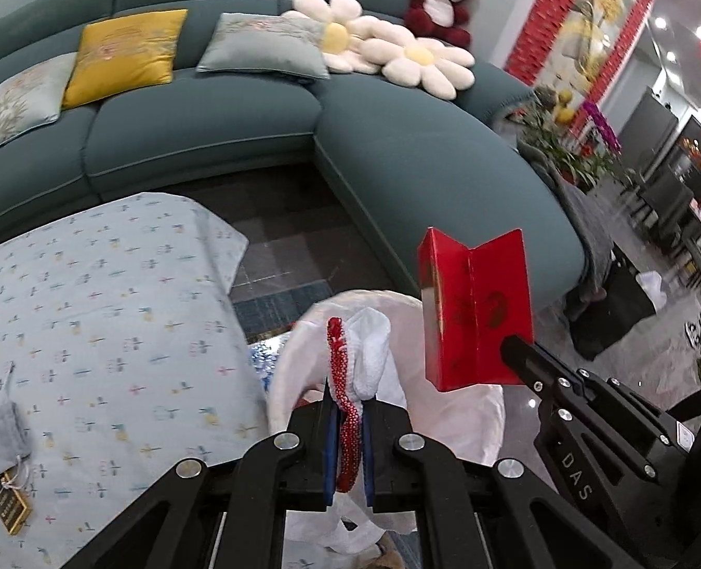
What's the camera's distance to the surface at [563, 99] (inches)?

65.6

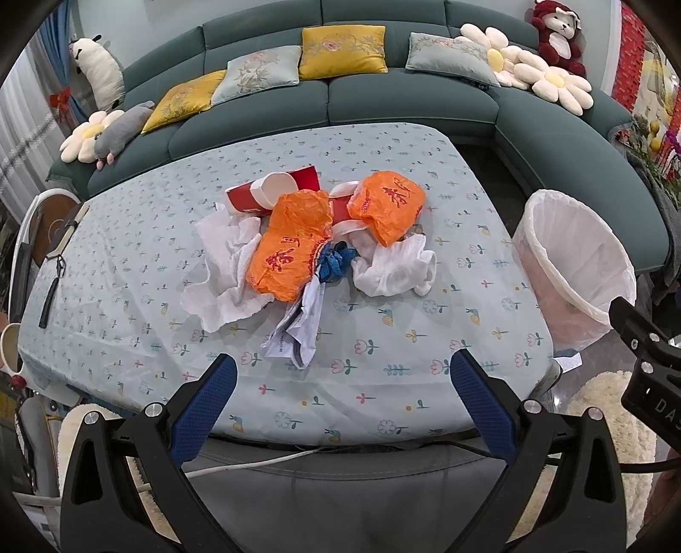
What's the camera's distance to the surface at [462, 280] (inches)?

11.1

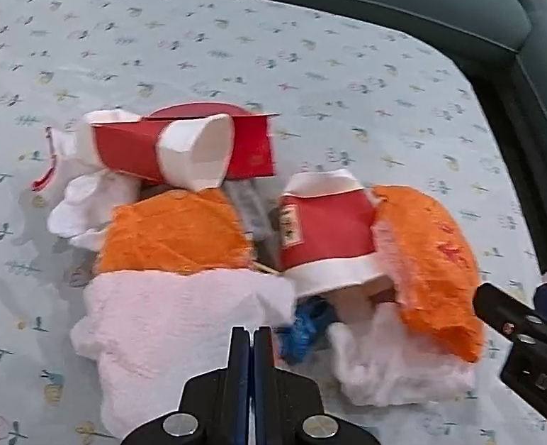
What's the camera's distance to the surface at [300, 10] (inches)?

19.2

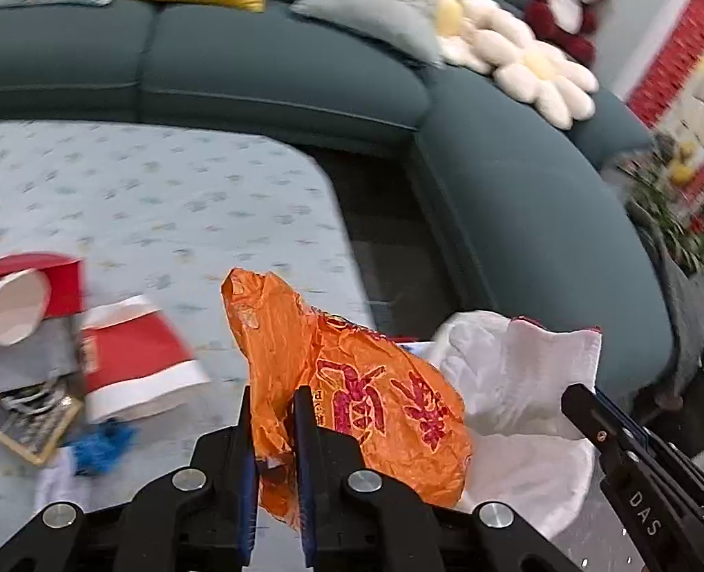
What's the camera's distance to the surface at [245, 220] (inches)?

17.2

